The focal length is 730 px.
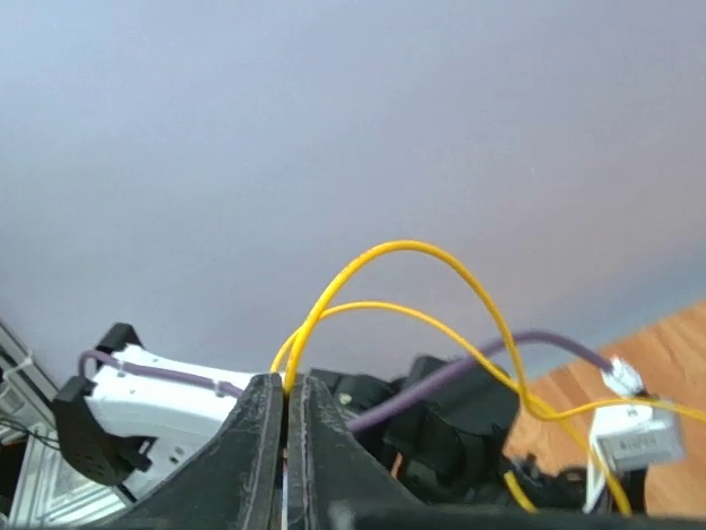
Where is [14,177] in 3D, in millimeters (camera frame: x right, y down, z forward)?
(-367, -95, 761)

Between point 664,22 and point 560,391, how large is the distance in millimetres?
444

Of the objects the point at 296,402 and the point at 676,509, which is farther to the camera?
the point at 676,509

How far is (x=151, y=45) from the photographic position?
0.73m

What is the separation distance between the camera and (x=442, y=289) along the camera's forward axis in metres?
0.95

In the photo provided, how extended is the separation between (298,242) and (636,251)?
44.4cm

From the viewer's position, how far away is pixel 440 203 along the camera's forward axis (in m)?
0.89

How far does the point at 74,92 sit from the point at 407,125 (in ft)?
1.19

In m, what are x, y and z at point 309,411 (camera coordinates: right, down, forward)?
(-0.007, 0.023, 0.112)

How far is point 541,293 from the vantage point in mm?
979

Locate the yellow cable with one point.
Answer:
(404, 248)

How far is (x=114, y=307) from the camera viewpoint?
86.1 centimetres

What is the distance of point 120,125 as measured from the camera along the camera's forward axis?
0.76m

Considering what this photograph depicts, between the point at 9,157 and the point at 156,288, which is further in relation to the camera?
the point at 156,288

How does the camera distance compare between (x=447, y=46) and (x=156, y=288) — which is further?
(x=156, y=288)

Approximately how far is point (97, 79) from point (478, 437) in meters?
0.54

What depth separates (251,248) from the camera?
864mm

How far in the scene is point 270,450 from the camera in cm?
9.6
